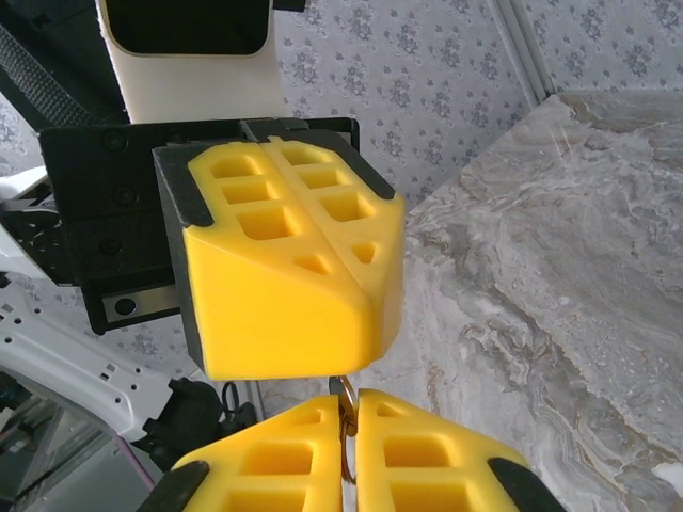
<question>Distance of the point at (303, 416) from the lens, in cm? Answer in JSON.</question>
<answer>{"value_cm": 8.0}</answer>
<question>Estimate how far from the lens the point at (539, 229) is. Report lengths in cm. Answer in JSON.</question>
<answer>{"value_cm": 52.0}</answer>
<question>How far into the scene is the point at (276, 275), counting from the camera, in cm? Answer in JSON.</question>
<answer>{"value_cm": 7.3}</answer>
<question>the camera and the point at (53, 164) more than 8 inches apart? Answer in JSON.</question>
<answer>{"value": false}</answer>
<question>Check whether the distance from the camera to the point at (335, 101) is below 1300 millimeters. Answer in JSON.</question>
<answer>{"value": true}</answer>
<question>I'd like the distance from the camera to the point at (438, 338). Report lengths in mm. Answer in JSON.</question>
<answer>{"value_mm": 489}</answer>
